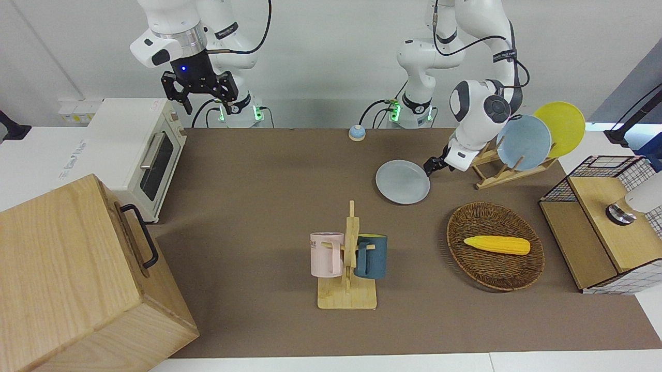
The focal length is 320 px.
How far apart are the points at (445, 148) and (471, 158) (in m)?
0.098
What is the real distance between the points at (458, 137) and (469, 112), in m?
0.077
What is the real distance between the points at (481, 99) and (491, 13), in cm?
22.2
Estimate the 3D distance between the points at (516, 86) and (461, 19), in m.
0.226
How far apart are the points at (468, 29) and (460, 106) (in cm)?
21.1
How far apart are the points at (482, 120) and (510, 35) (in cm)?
25.9
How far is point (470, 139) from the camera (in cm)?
82.8
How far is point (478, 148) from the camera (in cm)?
85.0
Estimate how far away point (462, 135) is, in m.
0.844
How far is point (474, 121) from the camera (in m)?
0.786
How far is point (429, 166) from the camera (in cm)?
98.7
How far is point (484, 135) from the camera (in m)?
0.794
